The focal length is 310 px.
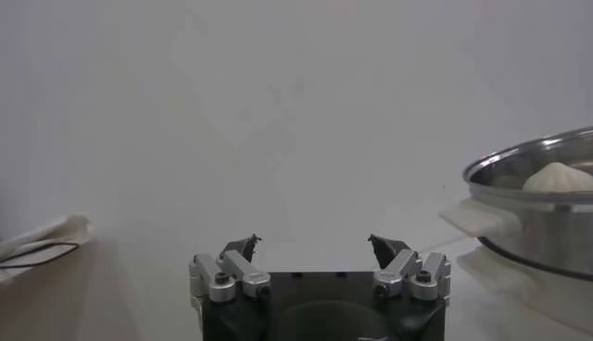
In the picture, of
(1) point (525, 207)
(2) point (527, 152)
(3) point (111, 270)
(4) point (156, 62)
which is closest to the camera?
(1) point (525, 207)

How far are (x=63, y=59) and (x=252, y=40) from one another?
14.50 inches

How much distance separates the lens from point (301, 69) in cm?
62.5

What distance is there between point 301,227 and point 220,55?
15.62 inches

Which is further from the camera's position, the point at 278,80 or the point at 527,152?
the point at 278,80

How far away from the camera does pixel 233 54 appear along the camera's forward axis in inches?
24.00

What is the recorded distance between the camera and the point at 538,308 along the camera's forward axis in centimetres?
28.8

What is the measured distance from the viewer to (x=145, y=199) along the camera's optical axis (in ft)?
2.095

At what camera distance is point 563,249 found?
0.248 metres

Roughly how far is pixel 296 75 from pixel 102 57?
1.257ft

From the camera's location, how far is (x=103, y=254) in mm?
651

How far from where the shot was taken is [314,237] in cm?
67.8

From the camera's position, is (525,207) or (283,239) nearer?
(525,207)

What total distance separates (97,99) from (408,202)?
0.686 meters

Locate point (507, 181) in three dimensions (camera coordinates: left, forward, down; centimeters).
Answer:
(-28.7, 41.4, 1.3)

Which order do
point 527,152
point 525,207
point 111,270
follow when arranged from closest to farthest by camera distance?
1. point 525,207
2. point 527,152
3. point 111,270

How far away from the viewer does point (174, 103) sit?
614 mm

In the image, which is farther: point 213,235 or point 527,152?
point 213,235

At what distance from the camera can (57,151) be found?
0.612m

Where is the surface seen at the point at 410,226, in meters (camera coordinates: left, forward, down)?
(-0.255, 0.691, 0.124)

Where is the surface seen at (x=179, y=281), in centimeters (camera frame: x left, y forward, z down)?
(26.2, 67.0, 24.1)

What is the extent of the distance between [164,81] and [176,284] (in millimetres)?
434

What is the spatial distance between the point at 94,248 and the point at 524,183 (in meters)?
0.799
